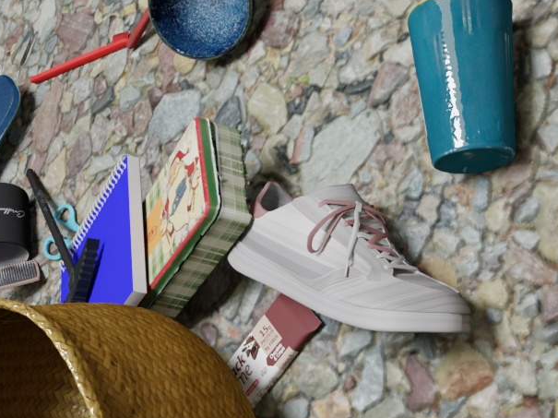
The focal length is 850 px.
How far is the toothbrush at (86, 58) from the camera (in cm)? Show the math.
Edge pixels: (31, 83), (129, 33)
Actual size parallel to the image plane ≈ 14.5 cm
Apparent size = √((129 - 31)² + (83 - 33)²) = 110 px
Depth = focal length · actual size / apparent size = 850 · 14.5 / 110 = 112.0 cm
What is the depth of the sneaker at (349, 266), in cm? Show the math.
Edge pixels: (254, 206), (470, 318)
Actual size parallel to the image plane ≈ 18.9 cm
Apparent size = √((470 - 254)² + (318 - 206)²) = 243 px
Depth = focal length · actual size / apparent size = 850 · 18.9 / 243 = 66.1 cm
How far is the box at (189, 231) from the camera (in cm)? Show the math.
Edge pixels: (239, 136), (141, 305)
Actual size parallel to the image plane ≈ 18.2 cm
Apparent size = √((239 - 141)² + (305 - 136)²) = 195 px
Depth = focal length · actual size / apparent size = 850 · 18.2 / 195 = 79.3 cm
